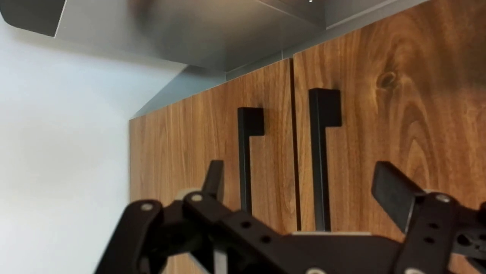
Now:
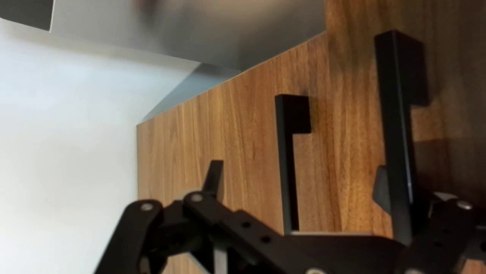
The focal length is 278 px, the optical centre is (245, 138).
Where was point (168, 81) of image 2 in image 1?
[158, 80]
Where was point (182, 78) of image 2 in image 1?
[171, 77]
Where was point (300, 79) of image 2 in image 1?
[258, 94]
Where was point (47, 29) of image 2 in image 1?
[52, 34]
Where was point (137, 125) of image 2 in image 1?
[130, 120]
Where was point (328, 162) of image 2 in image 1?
[274, 157]
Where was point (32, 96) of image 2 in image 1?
[36, 92]
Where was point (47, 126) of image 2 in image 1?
[49, 120]
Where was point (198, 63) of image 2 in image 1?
[187, 65]
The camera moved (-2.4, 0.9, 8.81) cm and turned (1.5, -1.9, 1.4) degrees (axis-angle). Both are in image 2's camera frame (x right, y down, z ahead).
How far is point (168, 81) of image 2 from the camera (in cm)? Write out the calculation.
Same point in image 1: (158, 80)
Lens distortion: small
With the camera's turn undone = (158, 80) rotated by (-1.5, 1.9, -1.4) degrees = (167, 90)
Disparity in y = 90 - 81 = 9 px, too small to triangulate
Depth by eye: about 75.5 cm
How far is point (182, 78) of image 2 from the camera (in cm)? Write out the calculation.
Same point in image 1: (171, 77)
Lens distortion: small
With the camera's turn undone = (171, 77) rotated by (-1.5, 1.9, -1.4) degrees = (180, 87)
Disparity in y = 87 - 78 = 9 px, too small to triangulate
Depth by eye: about 77.7 cm
